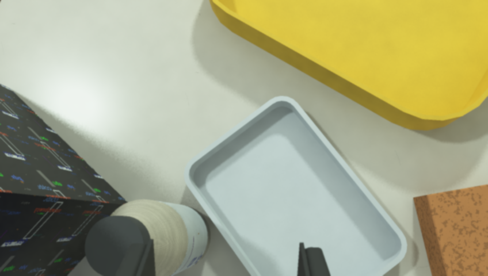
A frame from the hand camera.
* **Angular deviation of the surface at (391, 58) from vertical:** 90 degrees
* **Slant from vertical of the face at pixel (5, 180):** 0 degrees
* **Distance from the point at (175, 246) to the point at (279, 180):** 5 in
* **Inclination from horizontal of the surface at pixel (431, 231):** 90 degrees
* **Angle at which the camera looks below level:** 78 degrees
